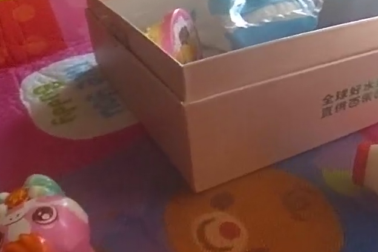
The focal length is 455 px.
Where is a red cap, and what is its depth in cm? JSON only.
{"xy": [361, 163], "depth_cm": 20.4}
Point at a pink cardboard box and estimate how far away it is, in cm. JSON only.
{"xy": [315, 103], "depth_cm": 22.3}
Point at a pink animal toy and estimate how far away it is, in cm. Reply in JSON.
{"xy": [34, 237], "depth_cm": 16.2}
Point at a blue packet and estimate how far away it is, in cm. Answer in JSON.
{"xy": [265, 10], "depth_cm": 28.3}
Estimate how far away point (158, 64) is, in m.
0.210
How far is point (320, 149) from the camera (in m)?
0.244
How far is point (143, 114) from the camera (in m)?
0.267
